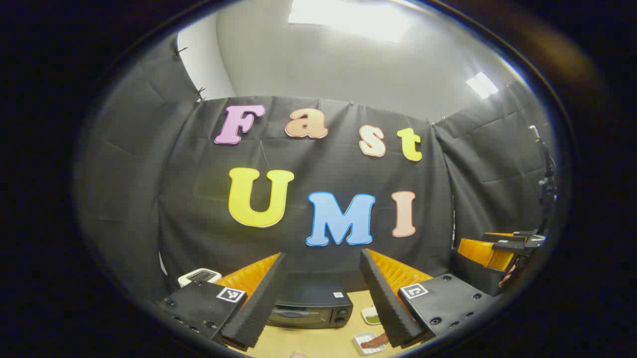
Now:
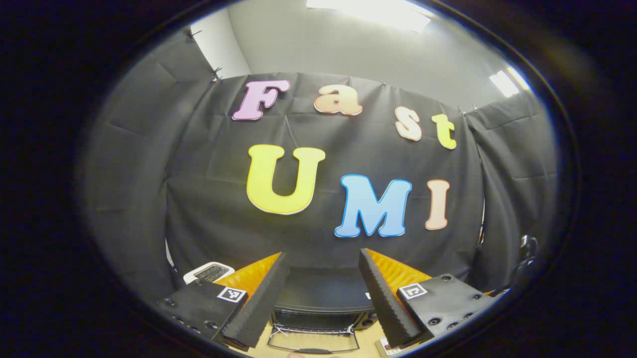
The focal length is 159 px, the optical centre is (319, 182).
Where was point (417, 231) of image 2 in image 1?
[385, 239]
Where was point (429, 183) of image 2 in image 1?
[393, 195]
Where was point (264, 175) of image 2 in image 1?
[243, 194]
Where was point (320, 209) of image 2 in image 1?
[292, 222]
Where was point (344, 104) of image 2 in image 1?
[312, 128]
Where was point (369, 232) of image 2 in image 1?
[337, 241]
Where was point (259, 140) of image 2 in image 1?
[238, 163]
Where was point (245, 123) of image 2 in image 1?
[225, 146]
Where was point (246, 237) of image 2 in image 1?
[230, 248]
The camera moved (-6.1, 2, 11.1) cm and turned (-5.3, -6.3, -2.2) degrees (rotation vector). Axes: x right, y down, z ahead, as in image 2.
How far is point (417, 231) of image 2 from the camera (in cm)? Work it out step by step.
Same point in image 1: (385, 239)
Lens distortion: too large to triangulate
Estimated depth ≈ 66.0 cm
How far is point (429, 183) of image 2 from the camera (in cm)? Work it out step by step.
Same point in image 1: (393, 195)
Lens distortion: too large to triangulate
Estimated depth ≈ 69.5 cm
